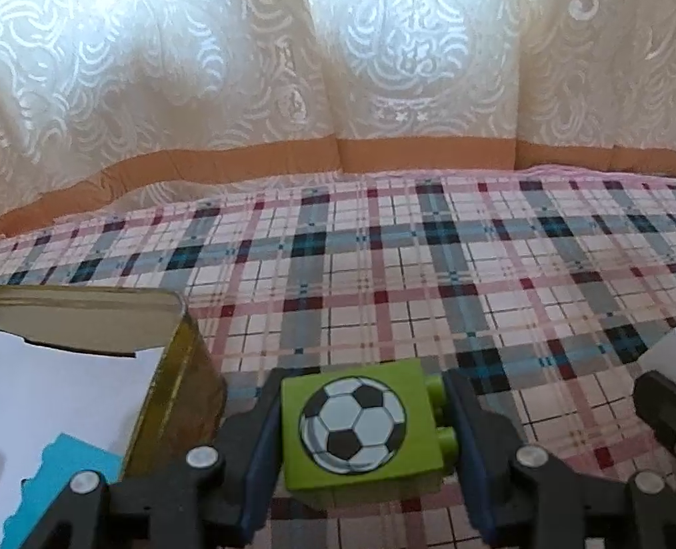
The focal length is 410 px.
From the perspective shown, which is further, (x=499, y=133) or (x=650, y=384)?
(x=499, y=133)

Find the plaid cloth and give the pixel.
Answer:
[445, 247]

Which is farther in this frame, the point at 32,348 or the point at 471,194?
the point at 471,194

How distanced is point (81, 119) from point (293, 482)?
0.340 metres

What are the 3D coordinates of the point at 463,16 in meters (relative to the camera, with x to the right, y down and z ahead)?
(0.083, -0.179, 0.231)

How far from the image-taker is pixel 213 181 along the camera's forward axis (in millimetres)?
327

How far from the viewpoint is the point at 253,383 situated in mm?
181

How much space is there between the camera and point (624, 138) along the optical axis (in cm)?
29.4

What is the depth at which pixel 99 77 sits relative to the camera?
0.888ft

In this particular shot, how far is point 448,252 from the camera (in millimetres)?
241

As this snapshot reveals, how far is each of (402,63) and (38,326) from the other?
29.3 centimetres

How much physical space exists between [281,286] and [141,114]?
8.14 inches

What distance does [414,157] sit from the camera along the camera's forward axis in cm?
31.6

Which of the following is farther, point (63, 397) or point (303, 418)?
point (63, 397)

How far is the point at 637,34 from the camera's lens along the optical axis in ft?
0.732

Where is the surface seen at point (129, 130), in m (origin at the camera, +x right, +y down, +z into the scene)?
(-0.183, -0.125, 0.307)

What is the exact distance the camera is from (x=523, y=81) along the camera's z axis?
0.274 metres

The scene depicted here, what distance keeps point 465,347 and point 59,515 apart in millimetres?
175
